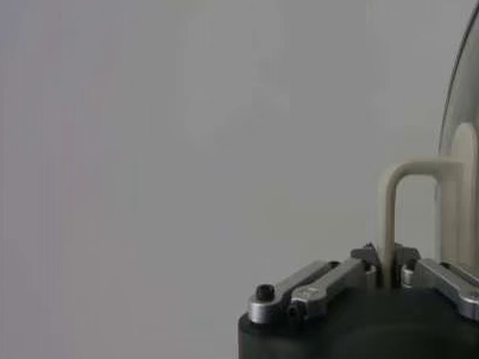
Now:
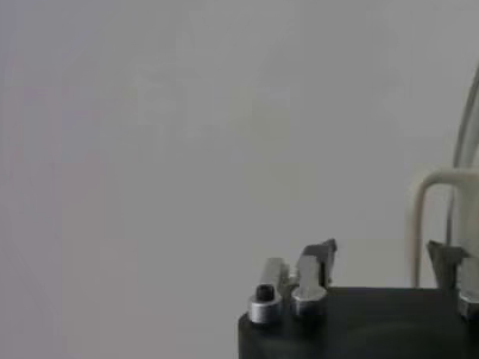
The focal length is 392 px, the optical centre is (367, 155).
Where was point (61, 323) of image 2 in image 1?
[52, 352]
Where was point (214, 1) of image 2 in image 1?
[183, 2]
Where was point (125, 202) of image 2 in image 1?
[109, 219]
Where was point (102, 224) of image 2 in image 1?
[87, 244]
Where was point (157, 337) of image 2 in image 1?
[155, 355]
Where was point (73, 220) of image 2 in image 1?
[55, 243]
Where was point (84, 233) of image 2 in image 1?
[69, 255]
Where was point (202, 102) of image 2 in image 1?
[180, 109]
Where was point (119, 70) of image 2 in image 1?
[89, 82]
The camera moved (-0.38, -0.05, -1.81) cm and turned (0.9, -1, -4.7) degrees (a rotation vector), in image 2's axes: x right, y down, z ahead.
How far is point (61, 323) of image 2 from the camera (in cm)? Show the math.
In image 1: (52, 352)
Lens distortion: too large to triangulate
Depth by eye ≈ 50.1 cm
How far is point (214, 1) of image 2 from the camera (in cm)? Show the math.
In image 1: (183, 2)
Lens distortion: small
With the camera's turn undone = (183, 2) rotated by (-0.9, 1, 4.7) degrees = (205, -4)
Parallax in x = 205 - 214 = -9 px, too small to triangulate
Depth by eye ≈ 50.6 cm
